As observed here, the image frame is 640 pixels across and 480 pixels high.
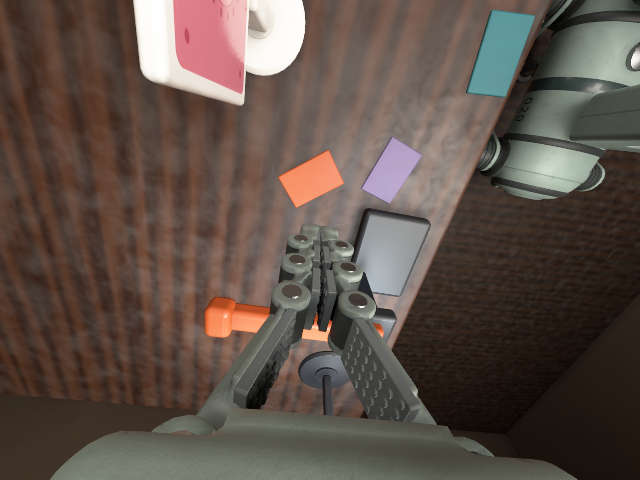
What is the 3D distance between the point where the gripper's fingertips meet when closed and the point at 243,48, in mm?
256

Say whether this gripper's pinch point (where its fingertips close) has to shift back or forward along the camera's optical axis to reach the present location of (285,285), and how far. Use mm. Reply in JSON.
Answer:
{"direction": "back", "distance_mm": 58}

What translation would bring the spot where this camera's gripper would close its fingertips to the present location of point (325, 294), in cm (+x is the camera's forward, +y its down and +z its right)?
(-5.2, 1.5, 0.4)

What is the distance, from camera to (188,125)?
38.4 centimetres

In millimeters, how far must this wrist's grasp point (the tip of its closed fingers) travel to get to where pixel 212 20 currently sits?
195

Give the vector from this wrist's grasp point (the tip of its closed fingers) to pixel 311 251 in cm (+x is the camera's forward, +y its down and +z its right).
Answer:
(-2.7, -0.1, -0.3)

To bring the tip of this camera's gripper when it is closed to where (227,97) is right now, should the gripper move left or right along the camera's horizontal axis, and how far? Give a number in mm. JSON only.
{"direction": "left", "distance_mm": 91}

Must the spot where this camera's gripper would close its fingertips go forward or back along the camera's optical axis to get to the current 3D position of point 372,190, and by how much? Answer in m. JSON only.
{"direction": "forward", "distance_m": 0.283}

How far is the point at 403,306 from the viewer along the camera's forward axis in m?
0.560

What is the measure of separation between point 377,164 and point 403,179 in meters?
0.056

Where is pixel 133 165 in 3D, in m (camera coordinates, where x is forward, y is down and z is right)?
(0.409, -0.128, -0.321)

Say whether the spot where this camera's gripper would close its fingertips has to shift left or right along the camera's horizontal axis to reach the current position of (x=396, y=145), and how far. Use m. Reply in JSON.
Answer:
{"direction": "right", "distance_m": 0.131}

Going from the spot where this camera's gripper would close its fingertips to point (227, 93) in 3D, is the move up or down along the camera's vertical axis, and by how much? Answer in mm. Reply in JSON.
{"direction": "up", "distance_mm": 152}

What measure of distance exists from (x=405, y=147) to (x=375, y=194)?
9.1 cm

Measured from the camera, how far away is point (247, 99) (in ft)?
1.216

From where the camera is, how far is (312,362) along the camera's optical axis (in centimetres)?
61.9

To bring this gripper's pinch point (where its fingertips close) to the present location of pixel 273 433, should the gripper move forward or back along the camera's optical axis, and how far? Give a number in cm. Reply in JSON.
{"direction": "back", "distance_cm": 10.9}

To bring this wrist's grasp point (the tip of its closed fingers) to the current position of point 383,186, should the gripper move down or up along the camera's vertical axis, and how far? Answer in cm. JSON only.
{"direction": "up", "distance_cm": 10.4}

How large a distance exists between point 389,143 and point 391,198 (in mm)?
96

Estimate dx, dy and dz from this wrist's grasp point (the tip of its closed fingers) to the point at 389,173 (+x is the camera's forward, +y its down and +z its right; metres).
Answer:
(0.271, -0.125, 0.125)
